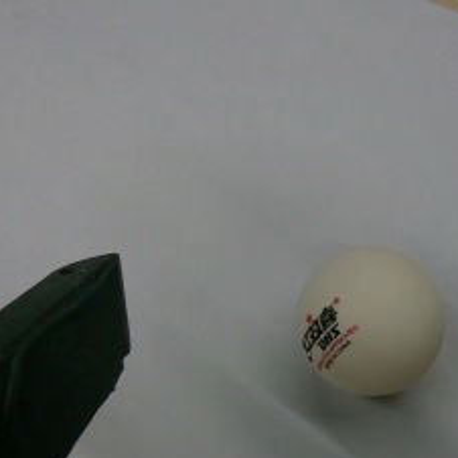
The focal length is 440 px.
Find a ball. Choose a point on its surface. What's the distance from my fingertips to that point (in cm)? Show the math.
Where the fingertips would meet: pixel (332, 268), depth ≈ 11.2 cm
Ball: pixel (369, 319), depth ≈ 10.4 cm
Forward = object depth − fingertip depth = 10.4 − 11.2 = -0.8 cm
Right of the fingertips ≈ 0.8 cm
Down from the fingertips ≈ 1.2 cm
Distance = √(forward² + right² + down²) = √((-0.8)² + 0.8² + 1.2²) = 1.6 cm
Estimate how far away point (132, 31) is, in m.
0.21
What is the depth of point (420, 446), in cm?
12.3
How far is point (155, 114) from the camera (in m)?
0.18
